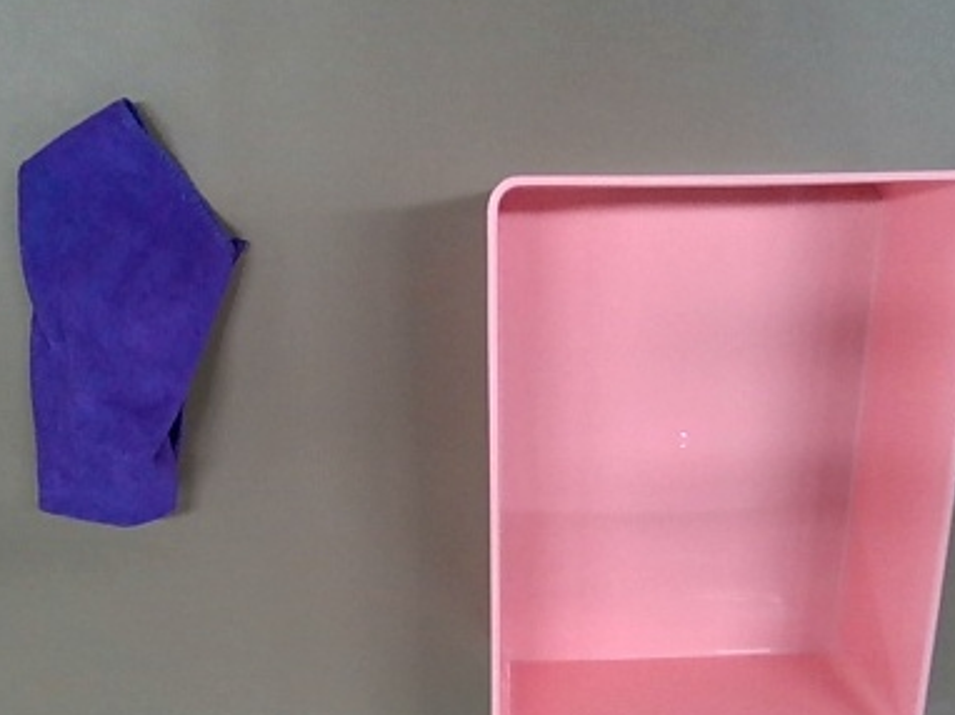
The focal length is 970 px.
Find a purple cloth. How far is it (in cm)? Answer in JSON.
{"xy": [131, 256], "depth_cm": 53.5}
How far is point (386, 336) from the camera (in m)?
0.57
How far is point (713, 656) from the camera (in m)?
0.63
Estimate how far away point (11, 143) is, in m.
0.53
